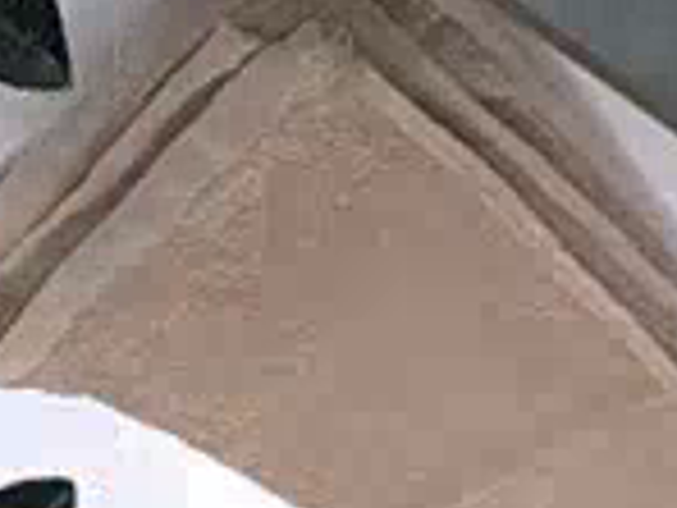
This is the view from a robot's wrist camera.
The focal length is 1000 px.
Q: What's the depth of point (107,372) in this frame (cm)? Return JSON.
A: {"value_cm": 33.2}
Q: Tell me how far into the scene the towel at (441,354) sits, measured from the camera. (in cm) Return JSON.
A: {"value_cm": 33.7}
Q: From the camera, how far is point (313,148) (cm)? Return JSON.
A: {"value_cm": 27.4}
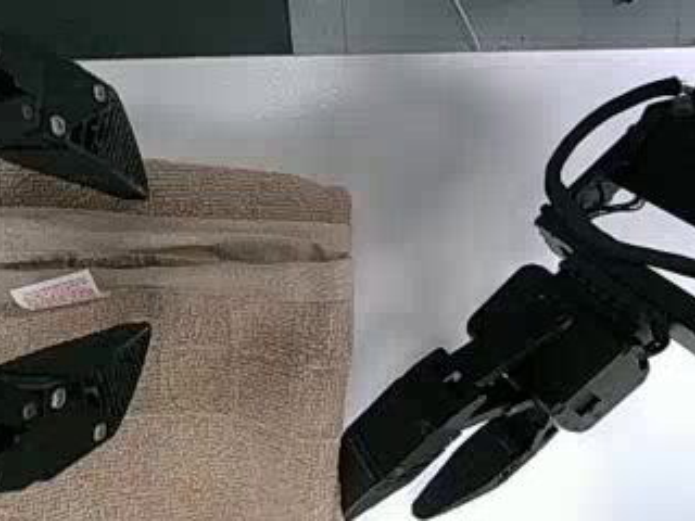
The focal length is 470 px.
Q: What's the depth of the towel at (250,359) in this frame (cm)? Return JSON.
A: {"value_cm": 22.7}
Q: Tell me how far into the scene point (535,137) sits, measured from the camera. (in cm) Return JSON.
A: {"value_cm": 32.5}
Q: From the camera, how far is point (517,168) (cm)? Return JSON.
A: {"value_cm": 32.2}
